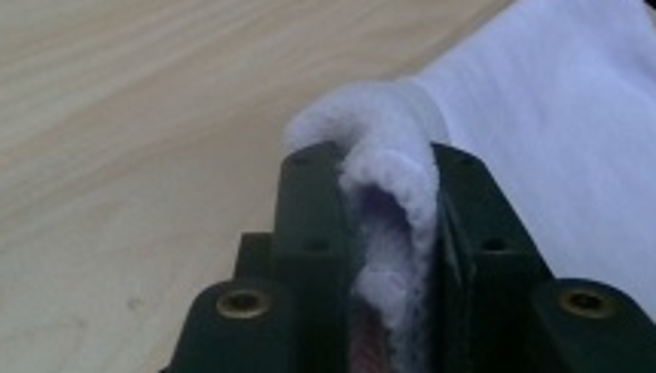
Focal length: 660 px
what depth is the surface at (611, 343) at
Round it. It's roughly 7 cm from the lens.
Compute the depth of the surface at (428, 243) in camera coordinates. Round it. It's about 9 cm away.
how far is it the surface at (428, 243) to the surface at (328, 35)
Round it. About 21 cm, straight-line.
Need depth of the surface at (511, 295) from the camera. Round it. Roughly 8 cm from the viewpoint.
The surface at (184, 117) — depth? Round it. Its depth is about 22 cm.
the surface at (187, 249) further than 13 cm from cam Yep.
